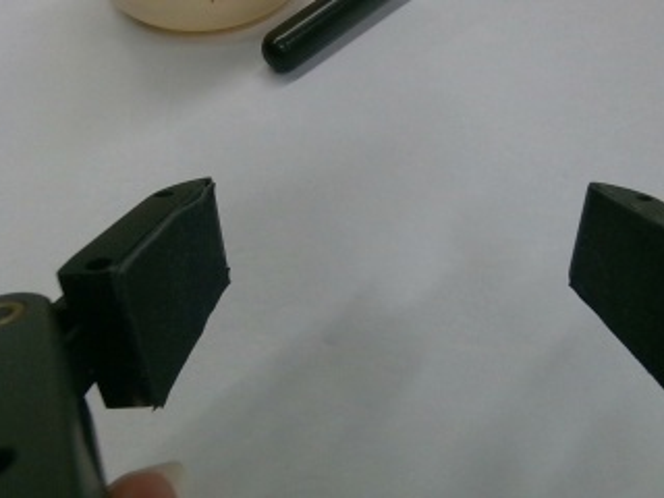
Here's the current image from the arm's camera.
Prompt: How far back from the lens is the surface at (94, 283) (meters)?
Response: Approx. 0.070 meters

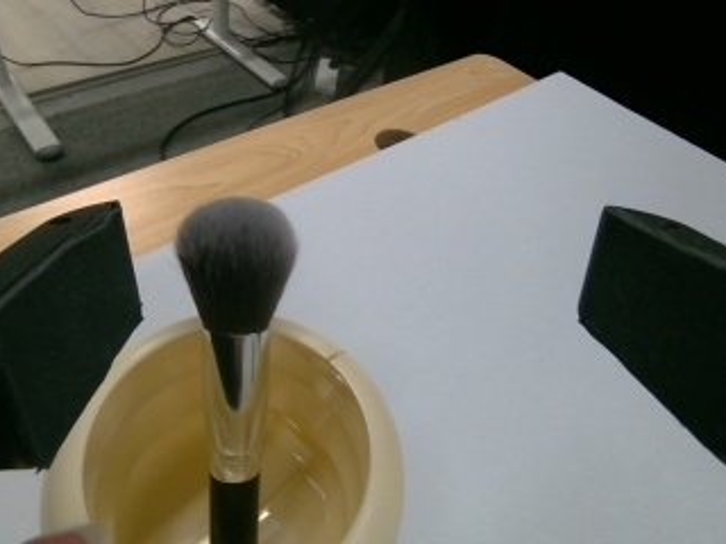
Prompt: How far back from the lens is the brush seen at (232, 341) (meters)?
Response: Approx. 0.133 meters

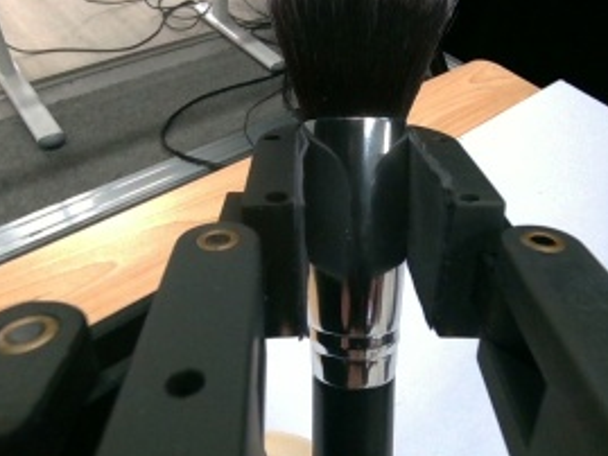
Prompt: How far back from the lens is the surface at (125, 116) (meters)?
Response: Approx. 1.501 meters

